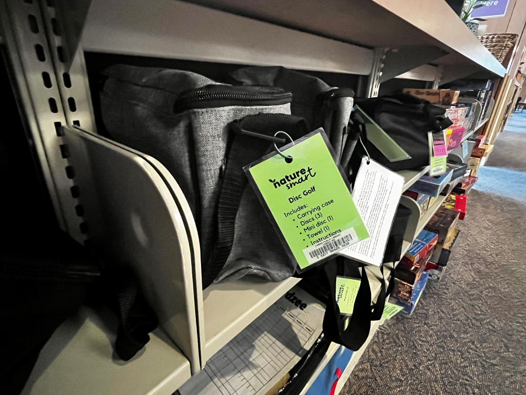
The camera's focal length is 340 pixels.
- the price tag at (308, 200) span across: 9.4 cm.
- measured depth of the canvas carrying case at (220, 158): 35.1 cm.
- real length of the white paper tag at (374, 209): 15.3 cm.
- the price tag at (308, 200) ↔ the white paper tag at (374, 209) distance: 19.1 cm.
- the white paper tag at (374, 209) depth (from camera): 53.0 cm.
